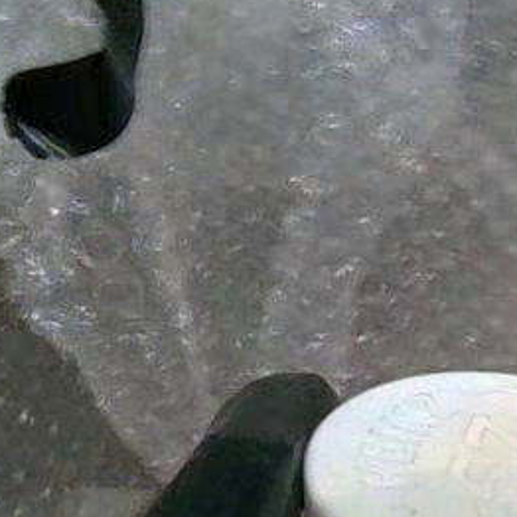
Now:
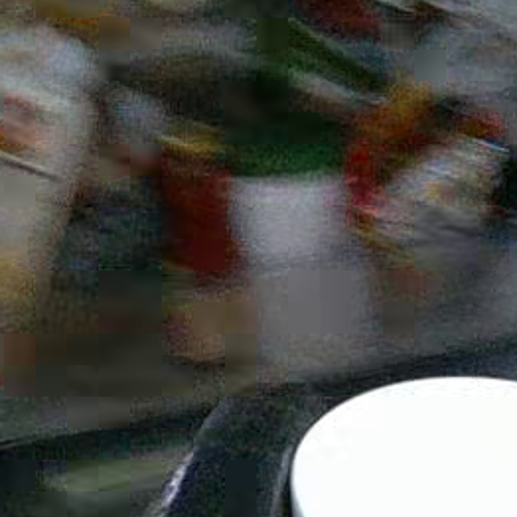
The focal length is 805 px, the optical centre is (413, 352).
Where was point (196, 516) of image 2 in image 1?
on the gripper
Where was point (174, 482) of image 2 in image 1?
on the gripper
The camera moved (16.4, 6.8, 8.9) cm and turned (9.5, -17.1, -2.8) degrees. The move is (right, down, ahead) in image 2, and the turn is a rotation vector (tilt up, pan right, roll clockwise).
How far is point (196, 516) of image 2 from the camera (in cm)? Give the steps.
In image 1: it moves with the camera, so can't triangulate
Depth ≈ 6.5 cm
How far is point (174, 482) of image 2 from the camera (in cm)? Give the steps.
In image 1: it moves with the camera, so can't triangulate
Depth ≈ 7.0 cm
